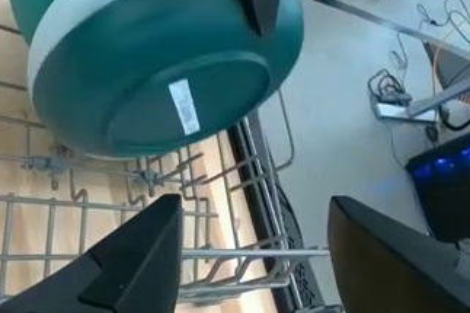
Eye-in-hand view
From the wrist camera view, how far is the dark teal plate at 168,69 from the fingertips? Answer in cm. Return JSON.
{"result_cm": 17.3}

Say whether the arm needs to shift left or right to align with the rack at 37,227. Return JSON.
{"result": "left"}

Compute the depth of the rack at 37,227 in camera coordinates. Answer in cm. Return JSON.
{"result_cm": 40.9}

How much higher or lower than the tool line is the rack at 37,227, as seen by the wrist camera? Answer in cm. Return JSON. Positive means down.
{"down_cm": 16.9}

